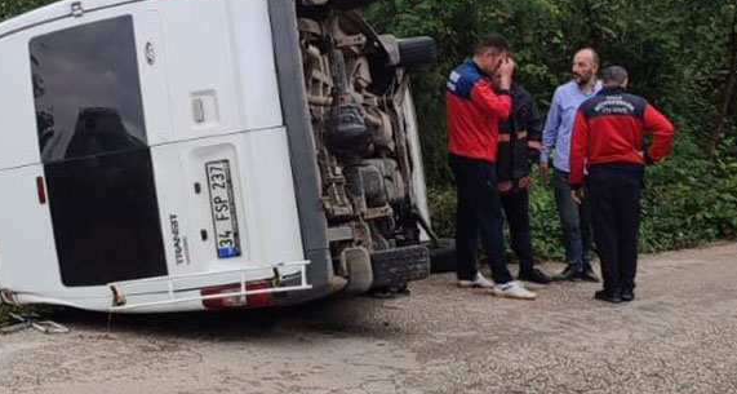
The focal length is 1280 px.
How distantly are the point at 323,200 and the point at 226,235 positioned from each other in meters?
0.61

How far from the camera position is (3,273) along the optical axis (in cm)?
825

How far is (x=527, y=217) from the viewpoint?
1045cm

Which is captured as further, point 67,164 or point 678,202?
point 678,202

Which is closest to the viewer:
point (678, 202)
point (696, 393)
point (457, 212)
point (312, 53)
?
point (696, 393)

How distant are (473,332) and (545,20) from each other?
5.72m

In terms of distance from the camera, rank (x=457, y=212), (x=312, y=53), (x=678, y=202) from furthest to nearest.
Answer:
(x=678, y=202)
(x=457, y=212)
(x=312, y=53)

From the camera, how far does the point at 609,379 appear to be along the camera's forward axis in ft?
23.5

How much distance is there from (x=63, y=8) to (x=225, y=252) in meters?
1.79

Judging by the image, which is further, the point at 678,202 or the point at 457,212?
the point at 678,202

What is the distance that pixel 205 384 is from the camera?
6.64 meters

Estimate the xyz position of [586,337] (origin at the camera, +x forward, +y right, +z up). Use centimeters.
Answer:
(824, 136, -88)

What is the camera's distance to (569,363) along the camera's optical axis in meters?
7.47

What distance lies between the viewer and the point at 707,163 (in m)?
16.4

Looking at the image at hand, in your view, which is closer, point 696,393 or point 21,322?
point 696,393

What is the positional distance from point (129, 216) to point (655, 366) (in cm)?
315

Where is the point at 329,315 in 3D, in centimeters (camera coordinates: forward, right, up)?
(873, -27, -81)

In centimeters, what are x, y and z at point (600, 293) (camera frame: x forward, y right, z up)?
(970, 170, -71)

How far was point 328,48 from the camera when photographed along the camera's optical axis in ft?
27.9

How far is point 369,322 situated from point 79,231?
2074 mm

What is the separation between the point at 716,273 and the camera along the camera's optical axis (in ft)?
38.0

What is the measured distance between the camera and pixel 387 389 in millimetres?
6708

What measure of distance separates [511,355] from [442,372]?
640 mm
